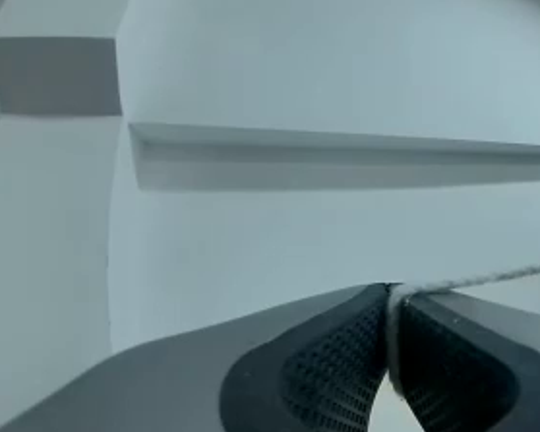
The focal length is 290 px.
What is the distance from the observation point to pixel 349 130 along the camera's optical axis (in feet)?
3.036

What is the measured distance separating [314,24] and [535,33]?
65.88 inches

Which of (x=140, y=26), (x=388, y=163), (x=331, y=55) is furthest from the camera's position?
(x=388, y=163)

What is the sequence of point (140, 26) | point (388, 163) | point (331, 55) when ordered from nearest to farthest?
point (140, 26)
point (331, 55)
point (388, 163)

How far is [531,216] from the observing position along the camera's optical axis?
44.07 inches

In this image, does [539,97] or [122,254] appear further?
[539,97]

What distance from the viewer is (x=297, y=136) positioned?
0.947 meters

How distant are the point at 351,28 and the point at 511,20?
4.219ft

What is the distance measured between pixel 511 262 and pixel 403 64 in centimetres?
106.1

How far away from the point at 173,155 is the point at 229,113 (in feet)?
0.809

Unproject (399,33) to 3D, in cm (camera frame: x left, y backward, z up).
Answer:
(-51.5, -100.7, 78.0)

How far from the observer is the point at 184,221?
3.208 feet

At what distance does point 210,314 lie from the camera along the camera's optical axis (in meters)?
0.950

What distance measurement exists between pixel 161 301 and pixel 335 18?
1168mm

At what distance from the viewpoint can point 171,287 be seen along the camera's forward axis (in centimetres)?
95.0

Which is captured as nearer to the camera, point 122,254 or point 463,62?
point 122,254

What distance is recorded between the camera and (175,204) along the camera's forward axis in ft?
3.220

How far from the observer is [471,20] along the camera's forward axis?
1081 millimetres

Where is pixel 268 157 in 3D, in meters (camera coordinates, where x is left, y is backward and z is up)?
(0.011, -1.028, 0.197)

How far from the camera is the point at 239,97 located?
89.9 centimetres

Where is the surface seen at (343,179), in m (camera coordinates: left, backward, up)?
(-0.261, -1.046, 0.129)

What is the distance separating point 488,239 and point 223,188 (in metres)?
1.123
